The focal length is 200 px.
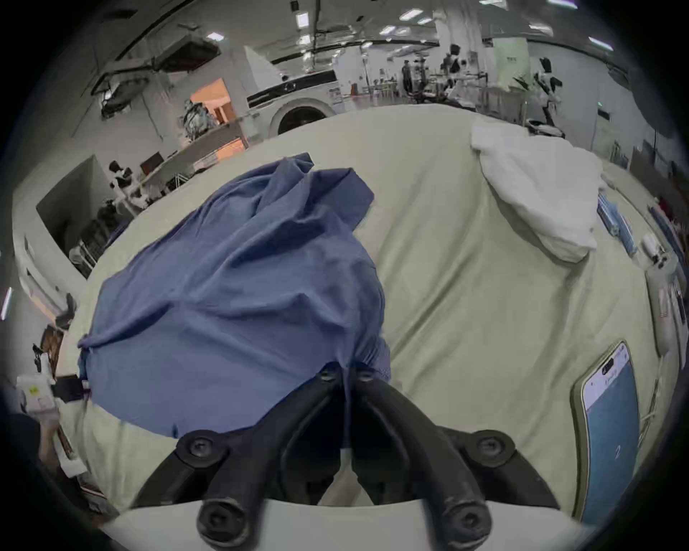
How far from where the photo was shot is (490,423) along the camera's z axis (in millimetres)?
65

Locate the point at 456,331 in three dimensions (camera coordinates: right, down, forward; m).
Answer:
(0.060, 0.030, 0.097)

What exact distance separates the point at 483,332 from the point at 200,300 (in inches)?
11.00

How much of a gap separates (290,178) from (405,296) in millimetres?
231

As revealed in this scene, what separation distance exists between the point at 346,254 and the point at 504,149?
0.264 meters

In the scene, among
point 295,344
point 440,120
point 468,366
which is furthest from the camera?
point 440,120

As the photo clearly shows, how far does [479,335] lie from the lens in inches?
3.62

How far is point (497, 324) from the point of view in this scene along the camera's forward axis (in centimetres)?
9.2

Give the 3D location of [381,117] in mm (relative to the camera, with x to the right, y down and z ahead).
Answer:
(106, -455, 466)

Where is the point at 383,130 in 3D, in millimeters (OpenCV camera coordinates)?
(80, -302, 351)

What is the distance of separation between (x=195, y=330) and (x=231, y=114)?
140.6 cm

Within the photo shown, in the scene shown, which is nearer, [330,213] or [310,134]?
[330,213]

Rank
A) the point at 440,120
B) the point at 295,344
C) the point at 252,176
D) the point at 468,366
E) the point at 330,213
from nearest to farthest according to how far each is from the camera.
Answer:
the point at 468,366, the point at 295,344, the point at 330,213, the point at 252,176, the point at 440,120

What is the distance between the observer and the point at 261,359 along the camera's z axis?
17.0 centimetres

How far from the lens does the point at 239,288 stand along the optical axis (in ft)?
0.680

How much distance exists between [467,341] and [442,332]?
1.5 centimetres

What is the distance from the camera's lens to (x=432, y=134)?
0.954 feet

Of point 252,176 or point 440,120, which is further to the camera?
point 440,120

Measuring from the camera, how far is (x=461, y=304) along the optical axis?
10.5cm

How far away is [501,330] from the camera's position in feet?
0.292

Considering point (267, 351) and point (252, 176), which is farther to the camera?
point (252, 176)

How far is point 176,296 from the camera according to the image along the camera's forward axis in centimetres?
22.4

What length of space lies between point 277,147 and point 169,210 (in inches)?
14.57
